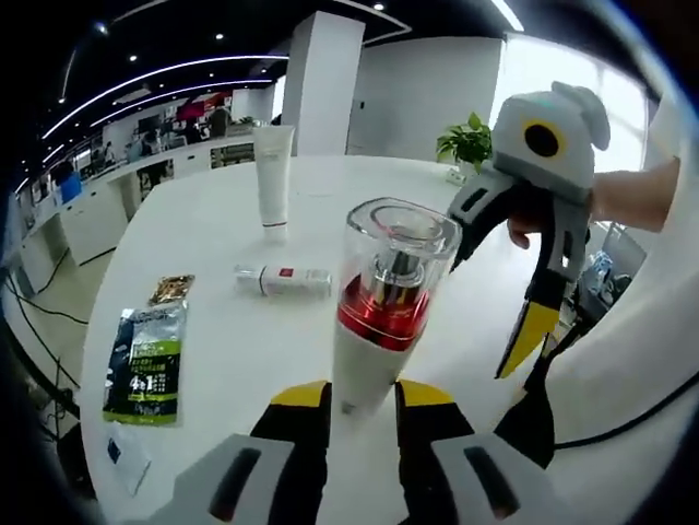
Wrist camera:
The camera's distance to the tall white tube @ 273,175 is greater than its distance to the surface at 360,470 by 16.8 cm.
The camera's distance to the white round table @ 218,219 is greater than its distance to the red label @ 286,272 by 14.9 cm.
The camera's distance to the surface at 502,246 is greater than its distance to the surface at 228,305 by 23.9 cm.
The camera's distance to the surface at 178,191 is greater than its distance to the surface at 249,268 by 29.0 cm.
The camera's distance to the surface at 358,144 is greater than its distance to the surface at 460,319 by 297.0 cm.
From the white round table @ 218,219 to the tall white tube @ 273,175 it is 20.6 cm.
